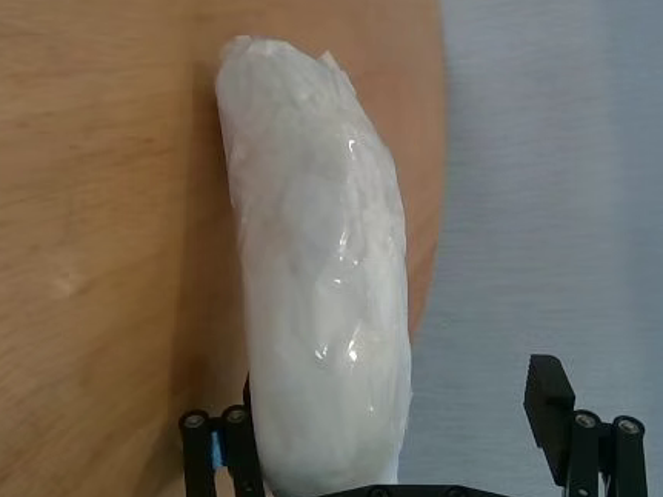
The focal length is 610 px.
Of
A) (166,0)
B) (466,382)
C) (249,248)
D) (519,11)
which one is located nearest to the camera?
(249,248)

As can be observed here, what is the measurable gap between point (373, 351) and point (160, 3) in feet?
0.372

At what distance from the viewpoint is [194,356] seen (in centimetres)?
17.2

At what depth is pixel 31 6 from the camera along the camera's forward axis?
132mm

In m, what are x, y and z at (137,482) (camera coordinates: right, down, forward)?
(-0.046, 0.055, 0.150)

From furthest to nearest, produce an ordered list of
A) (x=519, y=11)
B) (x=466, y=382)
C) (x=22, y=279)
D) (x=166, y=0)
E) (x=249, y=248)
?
(x=466, y=382) > (x=519, y=11) > (x=166, y=0) > (x=249, y=248) > (x=22, y=279)

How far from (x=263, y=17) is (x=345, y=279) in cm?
12.6

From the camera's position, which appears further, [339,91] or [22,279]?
[339,91]

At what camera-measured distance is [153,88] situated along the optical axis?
0.164 meters

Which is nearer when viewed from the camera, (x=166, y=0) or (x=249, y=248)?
(x=249, y=248)

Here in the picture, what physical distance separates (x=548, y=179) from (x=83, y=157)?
378 mm

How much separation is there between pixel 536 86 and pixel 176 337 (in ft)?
1.217

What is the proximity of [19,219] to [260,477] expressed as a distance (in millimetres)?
73

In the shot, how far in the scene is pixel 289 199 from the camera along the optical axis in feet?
0.476

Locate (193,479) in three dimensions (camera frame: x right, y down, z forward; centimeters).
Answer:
(-2.9, 4.9, 13.3)

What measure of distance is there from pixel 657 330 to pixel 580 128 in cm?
15.5

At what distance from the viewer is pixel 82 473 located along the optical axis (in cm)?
13.6

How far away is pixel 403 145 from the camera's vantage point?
13.73 inches

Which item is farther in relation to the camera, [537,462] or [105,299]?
[537,462]

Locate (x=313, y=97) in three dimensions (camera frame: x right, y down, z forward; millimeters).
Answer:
(-5, -38, 152)

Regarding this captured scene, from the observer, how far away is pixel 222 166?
189 mm

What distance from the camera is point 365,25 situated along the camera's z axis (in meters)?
0.311

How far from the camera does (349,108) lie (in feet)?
0.506
